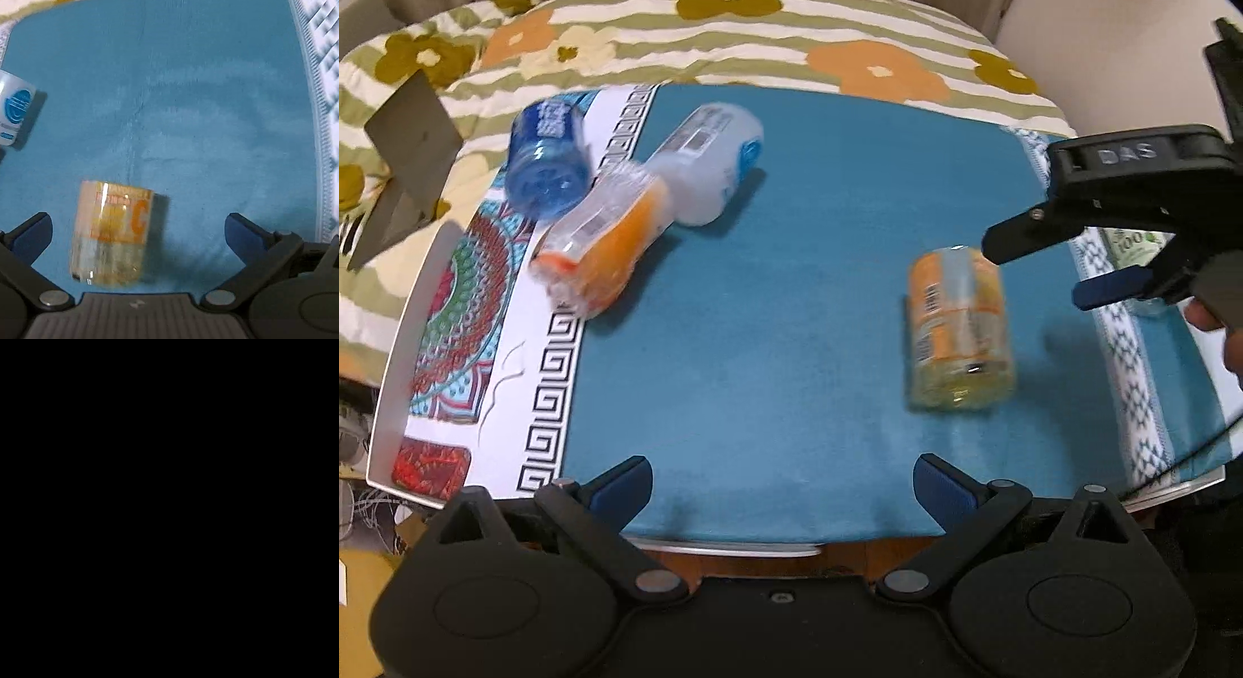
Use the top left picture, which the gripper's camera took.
How broad is the cup @ x=112, y=231? I need it in centimetres. Answer: ~5.5 centimetres
From where this photo was taken, how far away is the cup @ x=112, y=231? I need it in centimetres. Answer: ~19.1 centimetres
